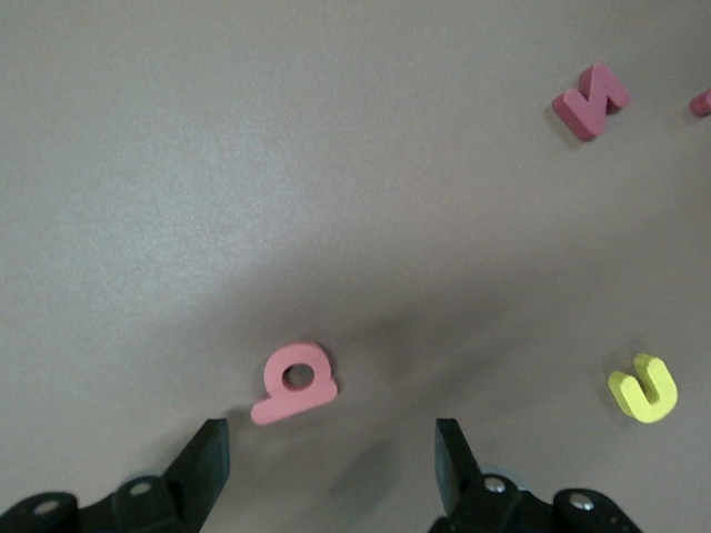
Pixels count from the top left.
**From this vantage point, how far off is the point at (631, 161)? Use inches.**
The estimated depth of the point at (631, 161) from the camera is 7 inches.

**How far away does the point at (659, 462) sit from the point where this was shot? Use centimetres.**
From the lens, the point at (659, 462) is about 19 centimetres away.

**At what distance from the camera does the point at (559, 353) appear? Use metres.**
Relative to the camera, the point at (559, 353) sits at a depth of 0.18 metres.

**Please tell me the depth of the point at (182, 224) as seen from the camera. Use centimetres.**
Along the camera's viewing axis, the point at (182, 224) is 16 centimetres out.

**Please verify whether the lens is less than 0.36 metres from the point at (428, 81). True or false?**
true

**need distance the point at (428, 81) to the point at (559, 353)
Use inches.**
The Euclidean distance from the point at (428, 81) to the point at (559, 353) measures 5 inches.

